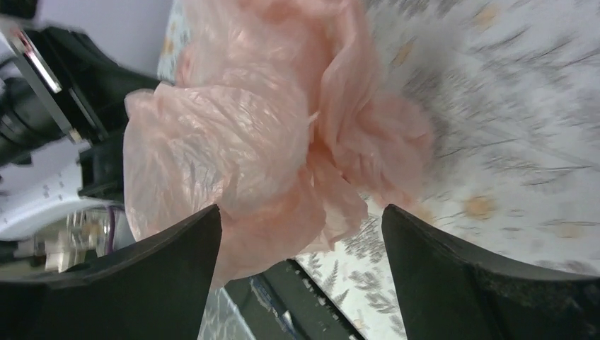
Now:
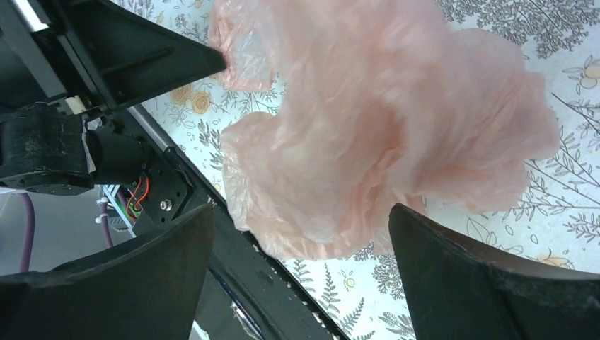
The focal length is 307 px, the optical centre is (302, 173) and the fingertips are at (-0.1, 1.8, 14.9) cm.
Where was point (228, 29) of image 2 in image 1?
[188, 67]
